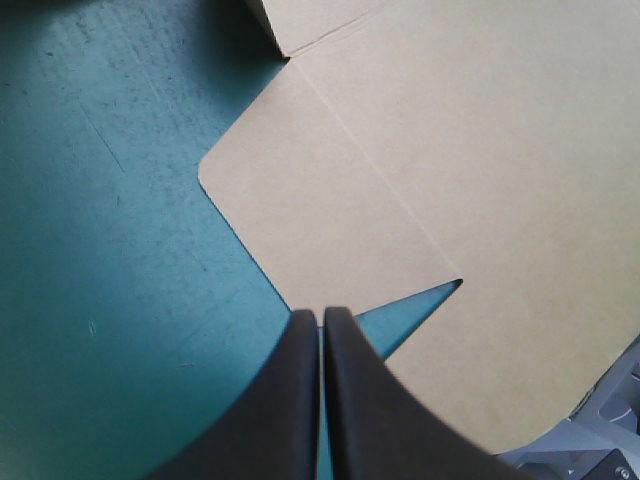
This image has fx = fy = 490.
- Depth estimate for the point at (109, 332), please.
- 25.7 cm
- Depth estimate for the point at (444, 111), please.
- 34.2 cm
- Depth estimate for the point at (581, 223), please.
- 33.9 cm
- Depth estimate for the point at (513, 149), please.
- 34.5 cm
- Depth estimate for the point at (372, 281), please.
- 29.5 cm
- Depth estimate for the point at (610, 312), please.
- 32.3 cm
